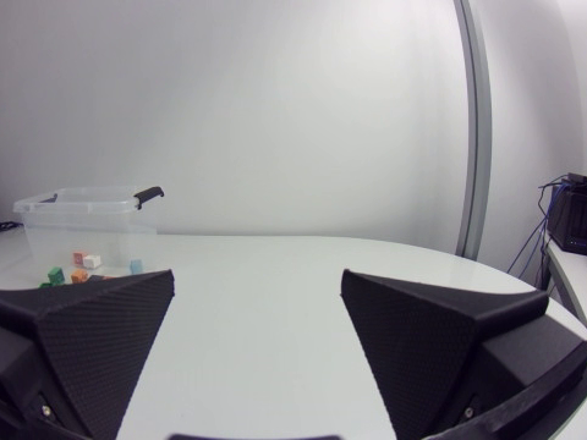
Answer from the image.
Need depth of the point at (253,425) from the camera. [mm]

216 millimeters

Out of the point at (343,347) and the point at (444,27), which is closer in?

the point at (343,347)

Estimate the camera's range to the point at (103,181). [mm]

718 millimeters

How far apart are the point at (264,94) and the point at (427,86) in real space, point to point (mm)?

525 millimeters

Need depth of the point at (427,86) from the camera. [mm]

748 millimeters

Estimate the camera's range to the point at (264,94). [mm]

711 millimeters

